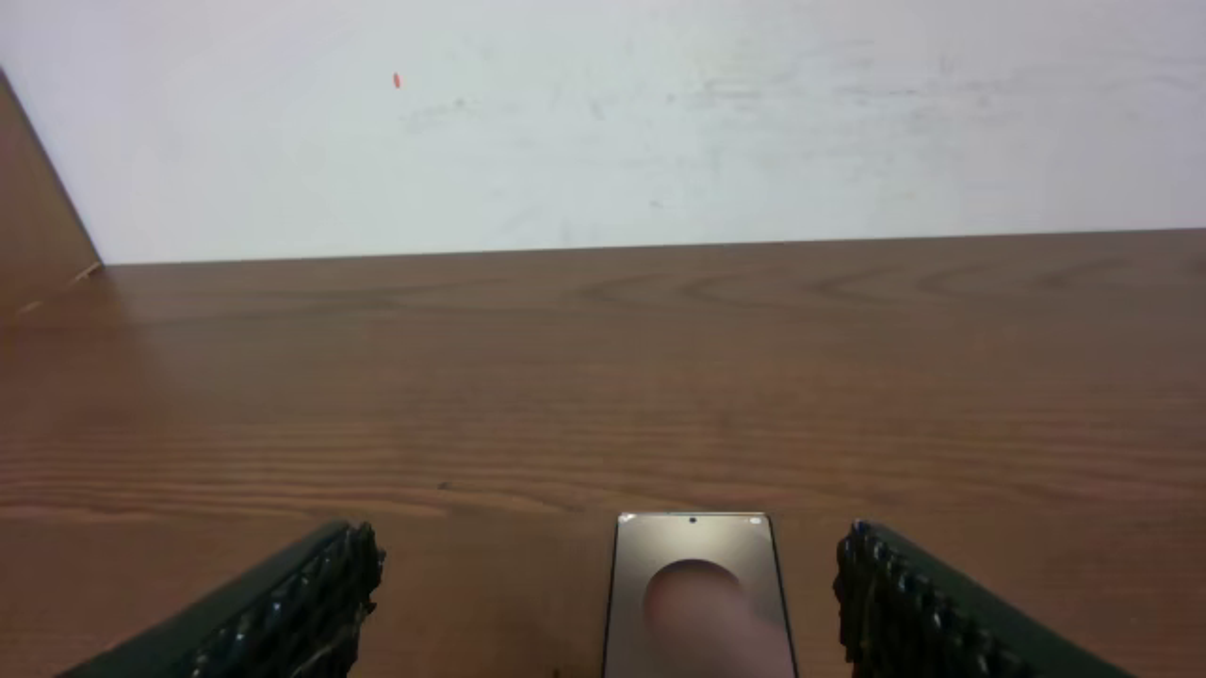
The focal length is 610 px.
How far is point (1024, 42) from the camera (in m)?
0.52
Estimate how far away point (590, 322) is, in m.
0.49
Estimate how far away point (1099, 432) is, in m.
0.35
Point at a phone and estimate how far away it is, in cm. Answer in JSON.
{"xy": [698, 611], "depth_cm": 25.9}
